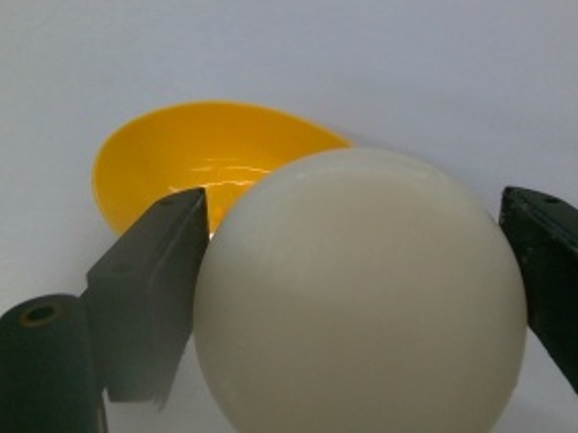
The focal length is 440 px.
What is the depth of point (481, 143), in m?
0.224
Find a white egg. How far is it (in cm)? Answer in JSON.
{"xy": [361, 295], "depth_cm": 7.1}
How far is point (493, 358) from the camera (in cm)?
7.3
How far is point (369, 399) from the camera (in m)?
0.070
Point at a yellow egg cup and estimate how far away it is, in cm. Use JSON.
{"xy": [202, 143], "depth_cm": 18.9}
